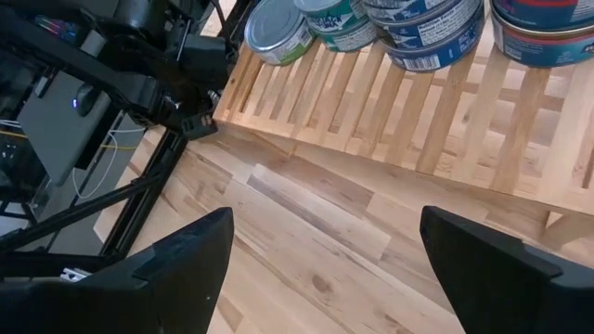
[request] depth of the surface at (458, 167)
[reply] 22.8 centimetres
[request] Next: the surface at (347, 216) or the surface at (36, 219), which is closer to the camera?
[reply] The surface at (347, 216)
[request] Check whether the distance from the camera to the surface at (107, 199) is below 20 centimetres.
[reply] No
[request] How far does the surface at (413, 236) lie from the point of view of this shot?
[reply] 38.9 centimetres
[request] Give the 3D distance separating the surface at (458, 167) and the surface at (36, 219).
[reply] 409.7 centimetres
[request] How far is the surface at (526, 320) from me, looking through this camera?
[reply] 6.3 centimetres
